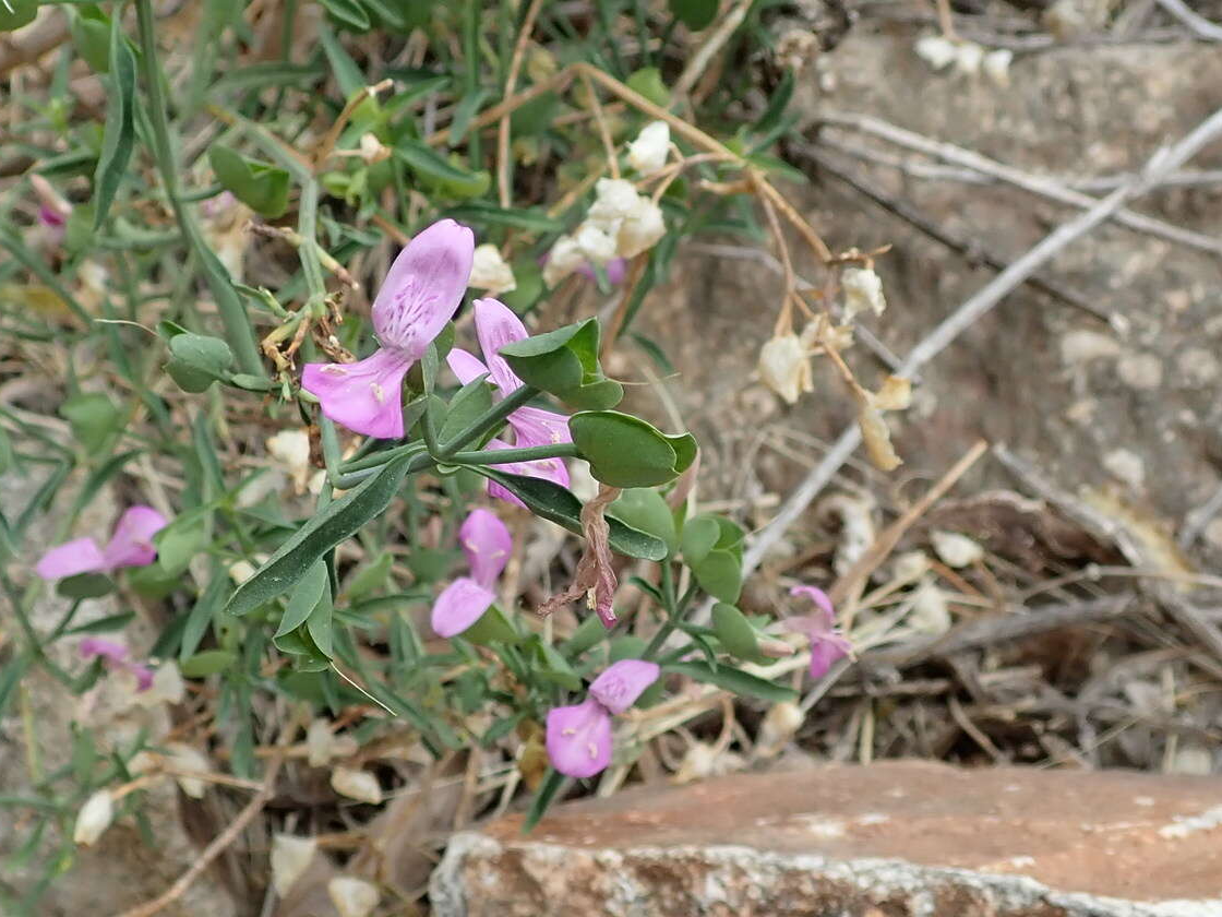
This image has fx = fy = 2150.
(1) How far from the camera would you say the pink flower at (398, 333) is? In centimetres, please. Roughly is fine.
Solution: 22 cm
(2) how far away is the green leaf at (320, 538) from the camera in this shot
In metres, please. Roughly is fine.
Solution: 0.21 m
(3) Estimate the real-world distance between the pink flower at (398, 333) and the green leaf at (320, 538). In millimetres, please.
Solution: 24 mm
